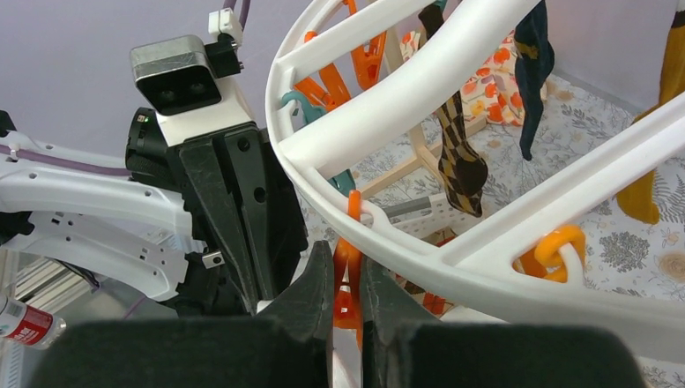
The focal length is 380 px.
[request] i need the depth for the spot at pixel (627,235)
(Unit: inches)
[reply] It's 20.2 inches away.
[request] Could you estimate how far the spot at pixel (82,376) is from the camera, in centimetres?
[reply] The camera is 3.2 centimetres from the spot at pixel (82,376).
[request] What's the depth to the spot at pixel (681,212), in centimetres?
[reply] Roughly 50.5 centimetres.
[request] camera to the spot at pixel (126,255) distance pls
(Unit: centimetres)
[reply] Close to 47.5 centimetres.
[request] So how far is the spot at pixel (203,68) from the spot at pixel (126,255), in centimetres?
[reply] About 34.8 centimetres, straight-line.
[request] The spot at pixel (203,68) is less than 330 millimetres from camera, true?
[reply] Yep.
